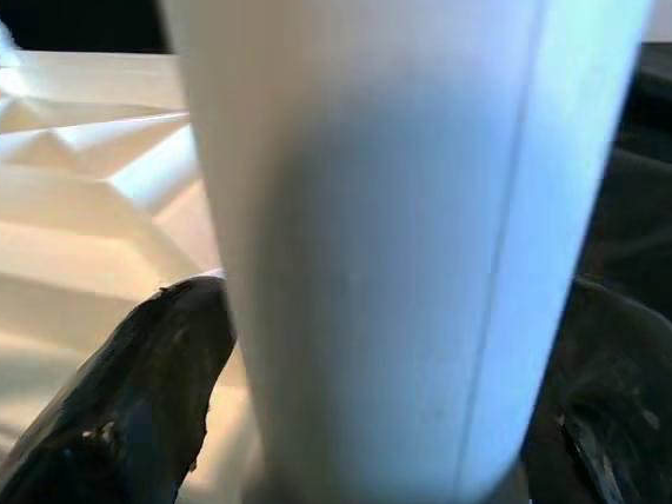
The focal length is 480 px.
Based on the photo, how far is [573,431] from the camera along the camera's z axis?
7.1 centimetres

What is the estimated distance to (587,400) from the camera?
0.228 ft

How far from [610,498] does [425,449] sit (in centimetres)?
3.5

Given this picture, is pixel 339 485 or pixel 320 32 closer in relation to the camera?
pixel 320 32

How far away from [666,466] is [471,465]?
0.026 metres

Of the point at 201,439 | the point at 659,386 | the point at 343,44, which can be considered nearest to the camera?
the point at 343,44

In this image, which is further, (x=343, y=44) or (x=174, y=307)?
(x=174, y=307)

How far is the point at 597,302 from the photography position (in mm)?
72

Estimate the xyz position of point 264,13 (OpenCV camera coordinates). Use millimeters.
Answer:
(-7, -22, 43)

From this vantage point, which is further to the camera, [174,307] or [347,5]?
[174,307]

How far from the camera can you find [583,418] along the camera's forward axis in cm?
7.0

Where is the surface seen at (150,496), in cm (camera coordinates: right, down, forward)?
(-2.5, 3.2, 6.3)

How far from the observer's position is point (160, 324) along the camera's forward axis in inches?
2.71

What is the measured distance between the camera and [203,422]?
90mm

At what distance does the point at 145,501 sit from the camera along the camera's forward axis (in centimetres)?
6.3

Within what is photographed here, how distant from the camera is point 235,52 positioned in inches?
1.85

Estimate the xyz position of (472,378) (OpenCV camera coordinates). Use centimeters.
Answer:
(1.5, 1.4, 5.4)

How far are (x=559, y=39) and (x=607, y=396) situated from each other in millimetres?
49

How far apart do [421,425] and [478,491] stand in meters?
0.019

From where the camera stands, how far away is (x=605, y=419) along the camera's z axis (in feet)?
0.224

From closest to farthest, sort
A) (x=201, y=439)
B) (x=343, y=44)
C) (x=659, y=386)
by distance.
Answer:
(x=343, y=44)
(x=659, y=386)
(x=201, y=439)
